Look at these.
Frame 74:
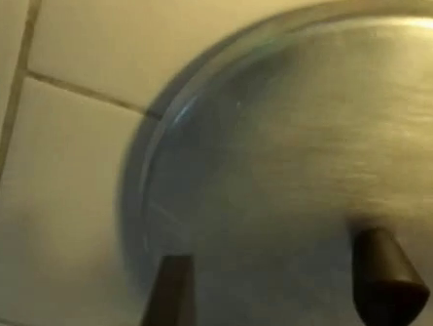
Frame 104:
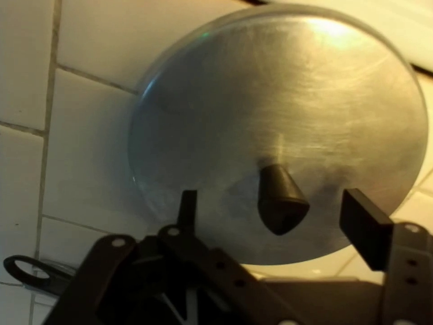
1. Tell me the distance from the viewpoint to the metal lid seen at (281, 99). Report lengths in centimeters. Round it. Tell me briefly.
Close to 15 cm.
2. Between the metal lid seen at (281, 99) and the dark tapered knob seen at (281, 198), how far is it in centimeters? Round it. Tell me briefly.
Estimated: 4 cm.
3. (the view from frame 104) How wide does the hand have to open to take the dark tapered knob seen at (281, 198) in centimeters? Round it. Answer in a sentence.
That'd be about 2 cm.
